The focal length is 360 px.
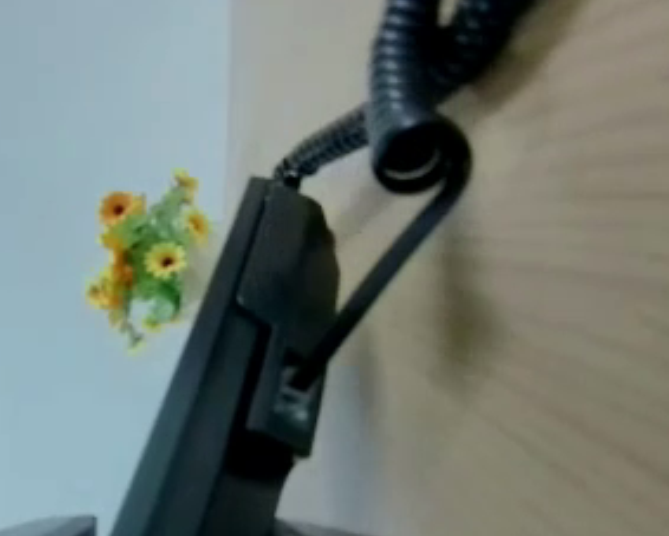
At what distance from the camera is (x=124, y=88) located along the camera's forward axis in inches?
26.22

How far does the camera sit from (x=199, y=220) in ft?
0.981

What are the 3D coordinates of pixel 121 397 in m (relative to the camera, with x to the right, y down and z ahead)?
(-0.509, 0.315, 0.730)

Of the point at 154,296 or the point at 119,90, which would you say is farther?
the point at 119,90

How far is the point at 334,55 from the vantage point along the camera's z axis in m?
0.201

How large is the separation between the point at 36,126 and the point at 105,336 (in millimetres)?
519

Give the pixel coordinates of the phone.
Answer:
[228, 397]

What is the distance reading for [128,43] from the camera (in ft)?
2.166

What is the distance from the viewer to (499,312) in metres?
0.096

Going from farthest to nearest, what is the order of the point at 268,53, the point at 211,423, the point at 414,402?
the point at 268,53
the point at 414,402
the point at 211,423

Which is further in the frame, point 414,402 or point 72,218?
point 72,218

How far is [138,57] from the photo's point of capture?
672 mm

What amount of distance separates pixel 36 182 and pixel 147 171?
257 millimetres

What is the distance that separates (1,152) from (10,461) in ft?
2.851

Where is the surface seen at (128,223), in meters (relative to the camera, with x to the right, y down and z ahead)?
(-0.158, -0.043, 0.257)

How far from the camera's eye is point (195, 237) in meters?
0.289

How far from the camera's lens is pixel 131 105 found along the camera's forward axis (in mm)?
675

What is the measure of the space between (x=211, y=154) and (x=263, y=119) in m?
0.411
